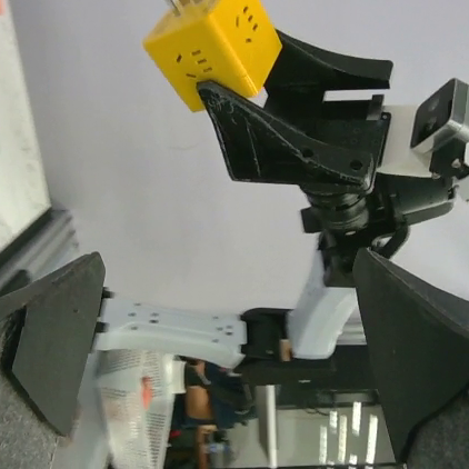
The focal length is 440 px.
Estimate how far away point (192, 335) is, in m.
0.569
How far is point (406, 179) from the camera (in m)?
0.360
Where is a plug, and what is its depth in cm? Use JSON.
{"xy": [217, 35], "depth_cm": 24.8}
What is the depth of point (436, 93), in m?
0.300
